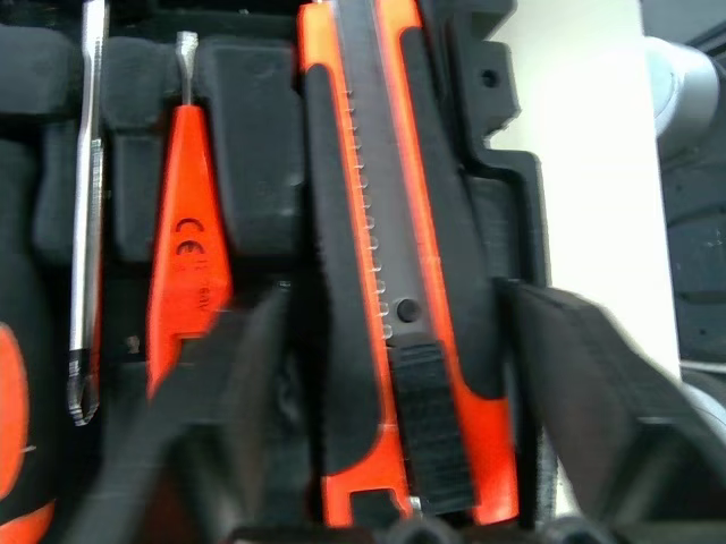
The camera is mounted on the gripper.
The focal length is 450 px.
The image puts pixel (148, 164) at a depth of 4 inches.
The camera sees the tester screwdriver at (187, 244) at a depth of 4 inches.
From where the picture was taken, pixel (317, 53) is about 4 inches away.
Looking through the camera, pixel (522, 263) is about 4 inches away.
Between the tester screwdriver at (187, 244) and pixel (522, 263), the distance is 3 inches.
